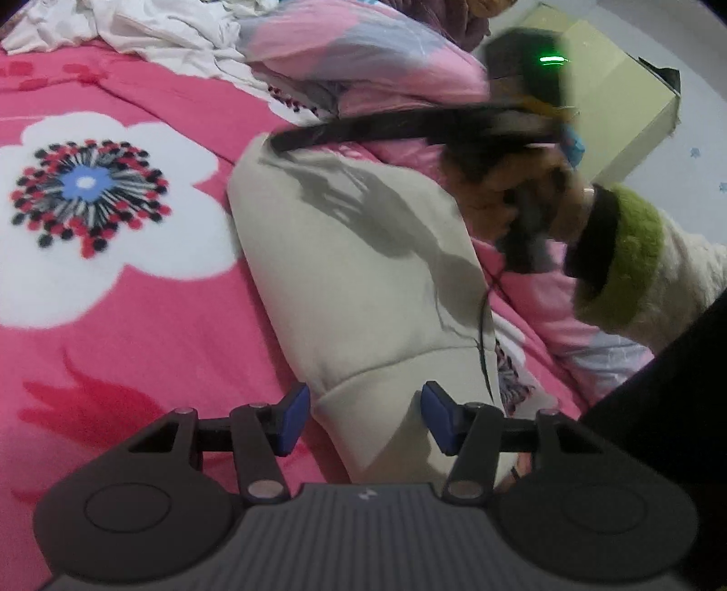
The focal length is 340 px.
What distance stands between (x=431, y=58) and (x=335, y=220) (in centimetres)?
43.7

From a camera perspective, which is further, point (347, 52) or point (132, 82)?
point (347, 52)

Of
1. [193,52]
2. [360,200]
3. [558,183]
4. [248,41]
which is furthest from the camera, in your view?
[248,41]

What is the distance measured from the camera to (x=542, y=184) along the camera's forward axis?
18.4 centimetres

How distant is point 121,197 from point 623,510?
0.290m

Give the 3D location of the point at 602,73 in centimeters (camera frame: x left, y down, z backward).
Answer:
(-132.4, -134.3, -118.9)

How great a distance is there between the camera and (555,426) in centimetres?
8.1

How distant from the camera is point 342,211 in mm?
218

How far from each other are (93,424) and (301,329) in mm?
121

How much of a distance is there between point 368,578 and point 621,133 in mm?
2069

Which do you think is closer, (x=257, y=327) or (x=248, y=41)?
(x=257, y=327)

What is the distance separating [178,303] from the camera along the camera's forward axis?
17.6 cm

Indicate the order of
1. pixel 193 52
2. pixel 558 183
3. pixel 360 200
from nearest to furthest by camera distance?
pixel 558 183, pixel 360 200, pixel 193 52

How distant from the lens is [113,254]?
0.161m

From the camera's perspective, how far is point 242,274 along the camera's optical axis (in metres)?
0.221

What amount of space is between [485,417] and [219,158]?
0.311 m

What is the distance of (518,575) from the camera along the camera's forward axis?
0.036m

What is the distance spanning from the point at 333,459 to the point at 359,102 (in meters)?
0.569

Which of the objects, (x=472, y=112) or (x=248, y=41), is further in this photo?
(x=248, y=41)

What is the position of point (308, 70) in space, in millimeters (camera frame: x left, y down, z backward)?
(103, -425, -479)

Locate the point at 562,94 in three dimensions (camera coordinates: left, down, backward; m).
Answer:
(-0.109, -0.122, -0.137)

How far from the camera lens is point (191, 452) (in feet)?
0.232

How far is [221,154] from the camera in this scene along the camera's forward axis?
0.918 ft
